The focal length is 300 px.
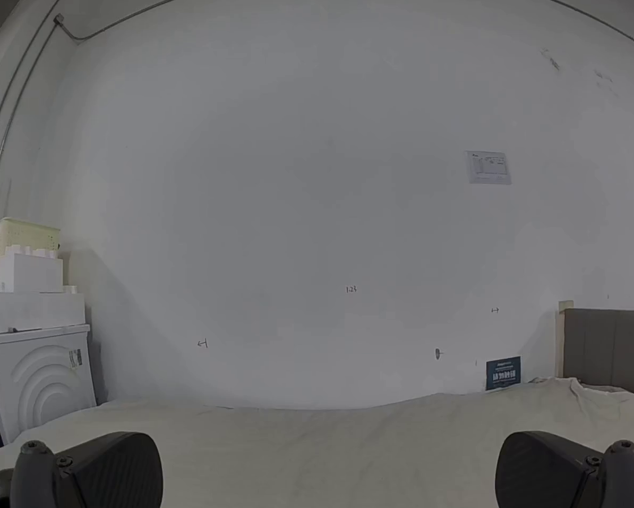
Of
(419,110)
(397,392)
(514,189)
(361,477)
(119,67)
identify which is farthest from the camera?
(119,67)

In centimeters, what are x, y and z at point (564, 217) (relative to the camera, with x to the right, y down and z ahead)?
(118.3, -21.0, 112.6)

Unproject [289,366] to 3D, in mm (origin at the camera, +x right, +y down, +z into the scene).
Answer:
(-112, 447, 1143)

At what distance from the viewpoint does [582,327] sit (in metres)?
0.836

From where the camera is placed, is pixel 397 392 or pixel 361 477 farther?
pixel 397 392

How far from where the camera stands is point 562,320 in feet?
3.236

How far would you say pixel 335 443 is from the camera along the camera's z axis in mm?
734

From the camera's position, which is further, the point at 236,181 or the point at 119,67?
the point at 119,67

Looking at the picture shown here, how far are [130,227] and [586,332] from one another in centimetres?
205.5

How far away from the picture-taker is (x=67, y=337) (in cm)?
99.1

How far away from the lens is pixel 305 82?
133.5cm

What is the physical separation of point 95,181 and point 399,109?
5.399 ft

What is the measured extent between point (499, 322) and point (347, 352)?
2.166 ft

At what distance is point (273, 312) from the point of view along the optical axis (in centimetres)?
118.6

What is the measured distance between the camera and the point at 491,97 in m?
1.246

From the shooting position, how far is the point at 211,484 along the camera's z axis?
0.516 m

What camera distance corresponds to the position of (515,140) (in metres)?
1.204

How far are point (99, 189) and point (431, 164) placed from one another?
1.702 metres

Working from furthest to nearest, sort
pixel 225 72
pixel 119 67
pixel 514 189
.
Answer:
pixel 119 67 → pixel 225 72 → pixel 514 189

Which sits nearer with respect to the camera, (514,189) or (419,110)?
(514,189)

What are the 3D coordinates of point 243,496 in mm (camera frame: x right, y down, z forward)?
(-161, 503, 482)

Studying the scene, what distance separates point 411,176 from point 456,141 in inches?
11.78

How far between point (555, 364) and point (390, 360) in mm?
806
